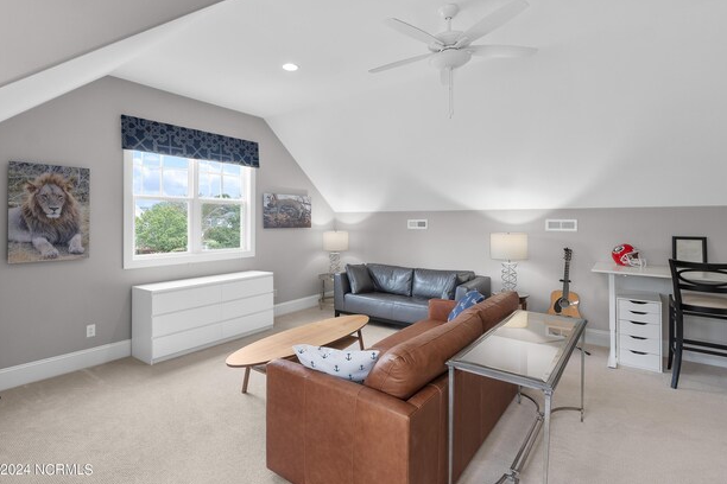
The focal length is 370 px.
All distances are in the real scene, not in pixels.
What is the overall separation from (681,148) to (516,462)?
321 centimetres

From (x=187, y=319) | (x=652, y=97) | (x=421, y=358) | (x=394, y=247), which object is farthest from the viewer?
(x=394, y=247)

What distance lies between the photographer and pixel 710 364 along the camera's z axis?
3571mm

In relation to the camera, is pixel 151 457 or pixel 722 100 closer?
pixel 151 457

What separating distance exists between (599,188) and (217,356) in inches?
177

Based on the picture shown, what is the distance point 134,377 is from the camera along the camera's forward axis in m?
3.40

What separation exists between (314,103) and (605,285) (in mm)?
4029

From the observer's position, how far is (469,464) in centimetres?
215

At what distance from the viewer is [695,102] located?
2986 millimetres

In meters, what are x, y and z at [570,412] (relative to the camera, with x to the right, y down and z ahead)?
(1.53, 1.26, 2.72)

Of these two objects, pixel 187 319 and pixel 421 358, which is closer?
pixel 421 358

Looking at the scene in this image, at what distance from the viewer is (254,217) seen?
5.17 m

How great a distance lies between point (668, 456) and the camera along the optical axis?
223 cm

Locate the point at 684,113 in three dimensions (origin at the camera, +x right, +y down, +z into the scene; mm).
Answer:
(2724, -1093, 3086)

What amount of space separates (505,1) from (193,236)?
13.2 feet

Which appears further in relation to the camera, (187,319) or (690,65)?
(187,319)

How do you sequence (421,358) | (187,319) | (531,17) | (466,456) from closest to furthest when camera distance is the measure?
(421,358) < (466,456) < (531,17) < (187,319)

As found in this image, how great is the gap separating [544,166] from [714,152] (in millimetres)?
1395

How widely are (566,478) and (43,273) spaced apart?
4.33 metres

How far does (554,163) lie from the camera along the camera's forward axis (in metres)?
4.01

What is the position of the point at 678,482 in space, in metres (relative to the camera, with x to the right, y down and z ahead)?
(1.72, 1.31, 2.01)

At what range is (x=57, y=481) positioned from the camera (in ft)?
6.81

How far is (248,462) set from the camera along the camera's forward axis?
7.23ft
